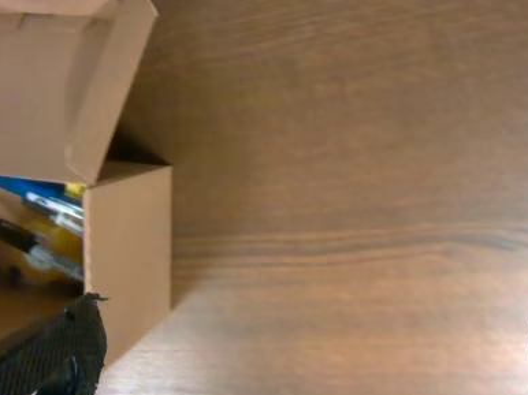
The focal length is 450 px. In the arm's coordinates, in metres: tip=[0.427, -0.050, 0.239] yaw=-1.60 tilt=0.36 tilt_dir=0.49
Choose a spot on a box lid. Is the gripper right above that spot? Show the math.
Box lid: pixel (18, 41)
Where the gripper would land: (385, 165)
Error right in the image ~ -0.273 m
Error up in the image ~ 0.092 m
Image right, in the arm's axes = (cos(yaw), sin(yaw)) = (cos(-1.60), sin(-1.60)) = (-0.029, -1.000)
Image up, in the arm's axes = (-sin(yaw), cos(yaw)) = (1.000, -0.029)
Move = error right * image right + error up * image up = -0.273 * (-0.029, -1.000) + 0.092 * (1.000, -0.029) = (0.100, 0.270) m
Goal = tip + move = (0.427, -0.050) + (0.100, 0.270) = (0.527, 0.220) m
Length of the move = sqrt(0.100**2 + 0.270**2) = 0.288 m
Lined up (within 0.02 m)? 0.288 >= 0.02, so no
